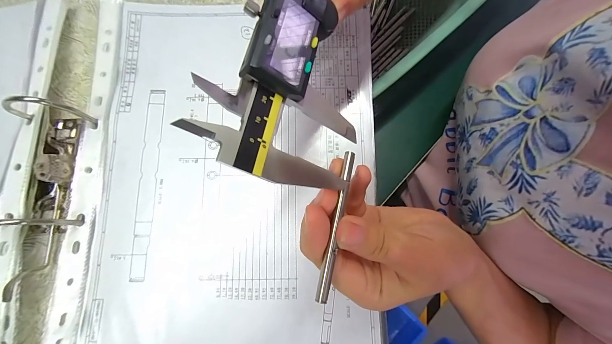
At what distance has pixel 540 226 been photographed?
18.8cm

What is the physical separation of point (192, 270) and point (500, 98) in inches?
10.63

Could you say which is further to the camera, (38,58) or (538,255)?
(38,58)

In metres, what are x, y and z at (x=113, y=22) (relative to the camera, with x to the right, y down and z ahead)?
(-0.166, -0.129, 0.234)

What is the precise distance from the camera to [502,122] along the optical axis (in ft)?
0.69

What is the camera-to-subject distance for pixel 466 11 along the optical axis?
0.26m

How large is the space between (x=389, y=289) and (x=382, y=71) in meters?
0.25

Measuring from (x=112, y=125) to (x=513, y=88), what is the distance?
0.31 metres

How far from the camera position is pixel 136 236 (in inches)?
8.01

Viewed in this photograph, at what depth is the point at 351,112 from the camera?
0.748ft

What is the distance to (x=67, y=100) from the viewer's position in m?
0.23

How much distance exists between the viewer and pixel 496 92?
0.705ft

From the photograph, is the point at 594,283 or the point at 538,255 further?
the point at 538,255

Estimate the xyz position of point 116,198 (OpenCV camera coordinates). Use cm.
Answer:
(-14.6, 2.0, 21.0)

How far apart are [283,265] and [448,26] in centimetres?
26.5

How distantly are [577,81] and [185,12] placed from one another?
29.6cm

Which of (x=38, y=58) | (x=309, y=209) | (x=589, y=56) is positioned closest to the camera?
(x=309, y=209)

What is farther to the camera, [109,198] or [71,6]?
[71,6]

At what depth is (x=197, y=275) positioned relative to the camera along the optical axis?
202mm

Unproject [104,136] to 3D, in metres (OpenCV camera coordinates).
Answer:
(-0.162, -0.029, 0.219)

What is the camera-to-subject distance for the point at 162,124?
0.728 feet

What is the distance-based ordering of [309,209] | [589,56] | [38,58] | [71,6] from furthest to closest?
[71,6], [38,58], [589,56], [309,209]

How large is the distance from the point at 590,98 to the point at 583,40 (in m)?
0.04
